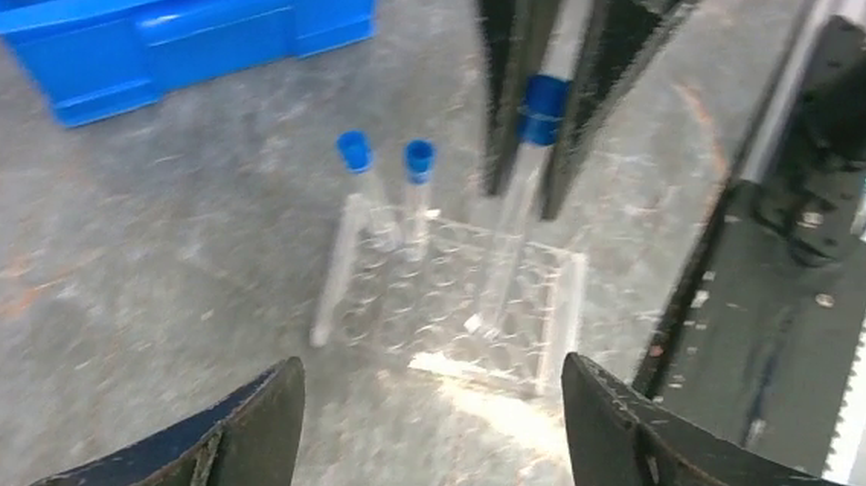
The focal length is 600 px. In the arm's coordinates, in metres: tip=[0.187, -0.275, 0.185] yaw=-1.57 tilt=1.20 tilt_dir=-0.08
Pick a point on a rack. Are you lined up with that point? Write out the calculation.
Rack: at (477, 319)
Where the gripper would land if lowered straight down: (375, 436)
Offset right in the picture ≈ 0.055 m
Offset up in the picture ≈ 0.065 m
Picture right, in the arm's axes = (cos(yaw), sin(yaw)) = (cos(-1.57), sin(-1.57)) = (0.001, -1.000)
Picture up, in the arm's axes = (-sin(yaw), cos(yaw)) = (1.000, 0.001)
Move = offset right × picture right + offset up × picture up = 0.055 × (0.001, -1.000) + 0.065 × (1.000, 0.001) = (0.065, -0.055) m
Target = tip + move = (0.187, -0.275) + (0.065, -0.055) = (0.252, -0.330) m
Length of the move = √(0.065² + (-0.055)²) = 0.085 m
Lined up (within 0.02 m)? 0.085 ≥ 0.02, so no
